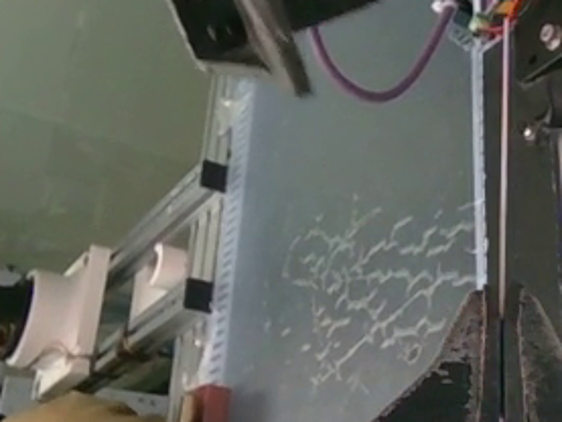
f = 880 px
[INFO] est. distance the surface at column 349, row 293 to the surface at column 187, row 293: 262 mm
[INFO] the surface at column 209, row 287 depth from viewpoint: 841 mm
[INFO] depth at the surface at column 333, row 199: 670 mm
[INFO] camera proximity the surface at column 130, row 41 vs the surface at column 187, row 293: The surface at column 187, row 293
